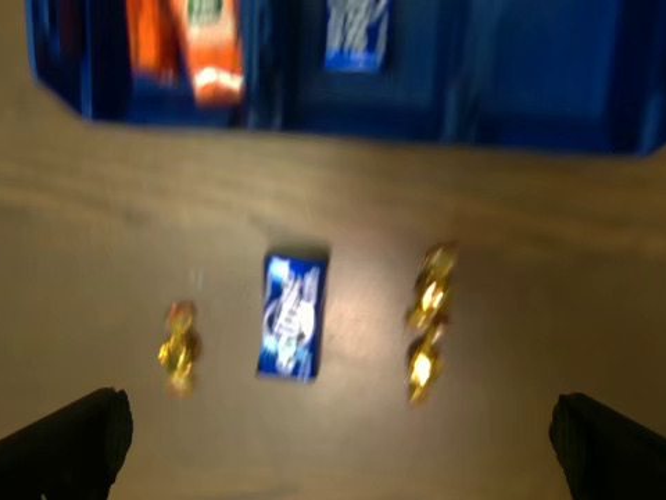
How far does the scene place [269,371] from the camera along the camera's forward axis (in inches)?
11.11

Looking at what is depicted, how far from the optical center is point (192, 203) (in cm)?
29.2

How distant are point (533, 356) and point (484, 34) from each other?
204 millimetres

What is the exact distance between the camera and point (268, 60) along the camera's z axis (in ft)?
0.713

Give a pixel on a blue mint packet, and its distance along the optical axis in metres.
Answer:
(355, 34), 0.248 metres

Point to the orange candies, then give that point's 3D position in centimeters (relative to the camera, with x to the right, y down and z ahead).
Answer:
(189, 40), at (-7.6, -11.1, 24.3)

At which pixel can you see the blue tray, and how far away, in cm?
(530,132), 25.7 cm

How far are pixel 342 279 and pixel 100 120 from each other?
16.5cm

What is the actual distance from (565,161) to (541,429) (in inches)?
7.05

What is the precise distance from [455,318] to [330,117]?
5.88 inches

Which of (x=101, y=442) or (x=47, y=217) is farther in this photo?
(x=47, y=217)

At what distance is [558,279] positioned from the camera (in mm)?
286

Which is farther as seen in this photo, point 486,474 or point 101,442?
point 486,474

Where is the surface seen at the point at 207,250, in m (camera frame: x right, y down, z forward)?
(-0.081, 0.001, 0.296)

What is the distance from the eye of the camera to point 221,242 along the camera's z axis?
295 mm

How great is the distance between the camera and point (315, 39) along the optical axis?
10.56 inches

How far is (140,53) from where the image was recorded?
24.6 centimetres

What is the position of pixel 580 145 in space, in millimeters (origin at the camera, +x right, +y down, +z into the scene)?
(138, -58, 248)

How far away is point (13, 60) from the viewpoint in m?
0.285

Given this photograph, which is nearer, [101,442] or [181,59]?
[101,442]
